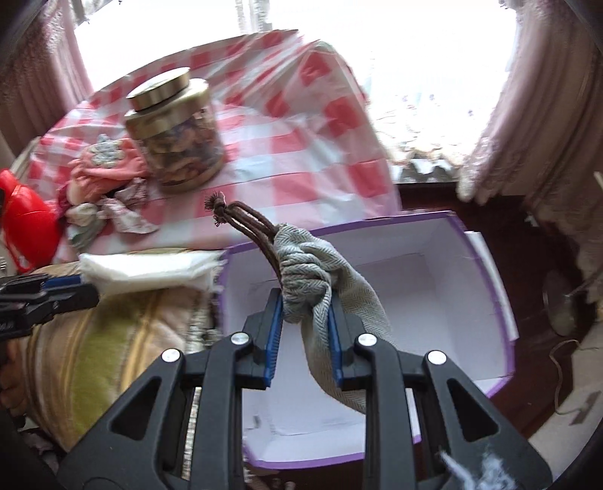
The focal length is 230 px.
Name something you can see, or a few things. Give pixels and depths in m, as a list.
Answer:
- grey herringbone drawstring pouch (308,271): 0.109 m

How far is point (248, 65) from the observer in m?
0.49

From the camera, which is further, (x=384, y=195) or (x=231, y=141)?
(x=231, y=141)

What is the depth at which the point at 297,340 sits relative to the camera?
0.30m

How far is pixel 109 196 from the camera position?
1.001ft

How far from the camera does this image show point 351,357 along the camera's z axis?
71 mm

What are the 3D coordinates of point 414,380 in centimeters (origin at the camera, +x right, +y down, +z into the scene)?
(3.7, 4.9, 6.0)

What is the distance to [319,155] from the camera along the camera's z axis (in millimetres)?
333

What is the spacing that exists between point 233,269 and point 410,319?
261mm

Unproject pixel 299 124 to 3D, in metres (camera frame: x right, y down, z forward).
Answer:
(-0.009, -0.190, 0.368)

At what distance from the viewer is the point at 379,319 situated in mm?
122

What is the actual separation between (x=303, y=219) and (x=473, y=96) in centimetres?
105.6

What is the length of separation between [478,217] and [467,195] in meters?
0.20

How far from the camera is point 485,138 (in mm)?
708

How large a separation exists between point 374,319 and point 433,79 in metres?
0.98

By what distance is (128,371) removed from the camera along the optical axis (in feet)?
0.34

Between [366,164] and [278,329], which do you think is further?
[366,164]

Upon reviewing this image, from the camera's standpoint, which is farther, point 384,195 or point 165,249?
point 384,195
